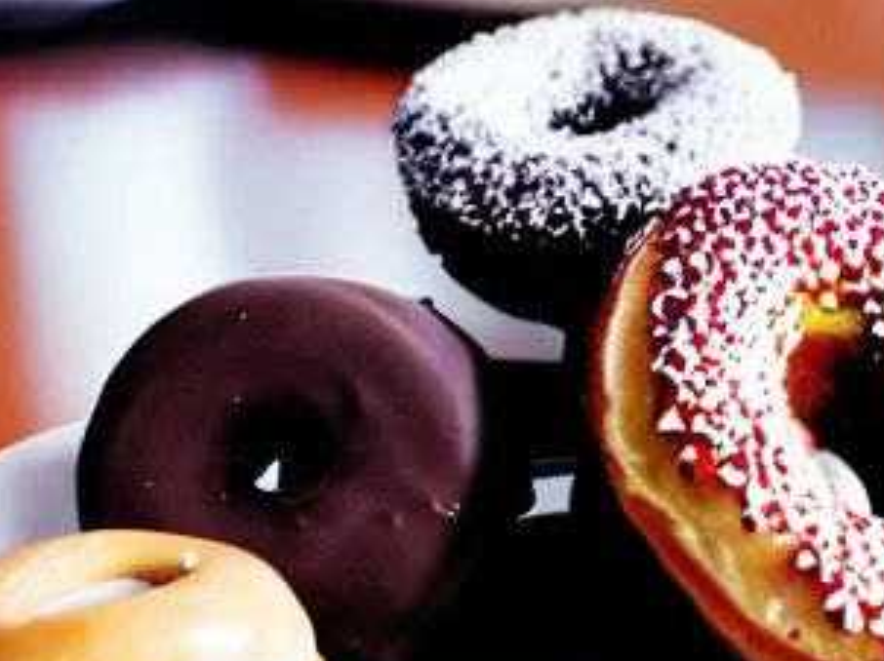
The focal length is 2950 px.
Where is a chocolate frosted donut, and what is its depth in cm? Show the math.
Location: (311, 448)
Edge pixels: (112, 372), (504, 519)
Span in the image = sqrt((504 - 112)**2 + (519 - 372)**2) = 419 px
Physical span ~ 7.4 cm
Depth = focal length * physical span / span in the image = 2950 * 7.4 / 419 = 52.1 cm
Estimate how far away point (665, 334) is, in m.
0.512
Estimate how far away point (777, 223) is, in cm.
52.7
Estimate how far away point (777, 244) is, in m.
0.525
